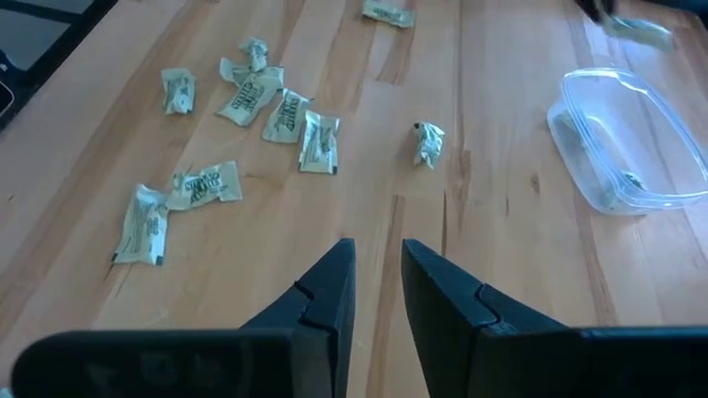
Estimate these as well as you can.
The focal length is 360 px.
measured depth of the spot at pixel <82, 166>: 0.276 metres
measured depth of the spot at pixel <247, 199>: 0.280 metres
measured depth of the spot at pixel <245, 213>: 0.274 metres
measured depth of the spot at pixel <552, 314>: 0.264 metres
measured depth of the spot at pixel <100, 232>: 0.253 metres
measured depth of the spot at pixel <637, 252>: 0.300 metres
